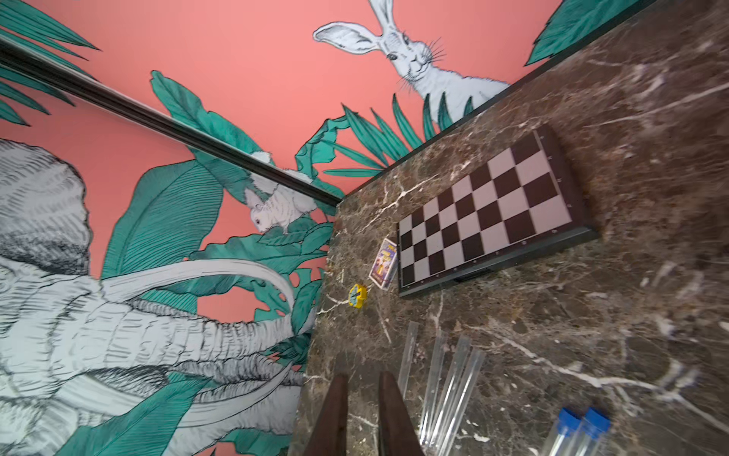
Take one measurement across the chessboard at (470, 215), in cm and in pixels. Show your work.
Real size ≈ 27.3 cm
Edges: (398, 240), (573, 180)
Size in pixels = √((573 - 398)² + (240 - 180)²) = 185 px
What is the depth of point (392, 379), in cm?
8.3
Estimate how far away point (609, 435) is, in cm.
21.9
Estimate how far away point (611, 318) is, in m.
0.238
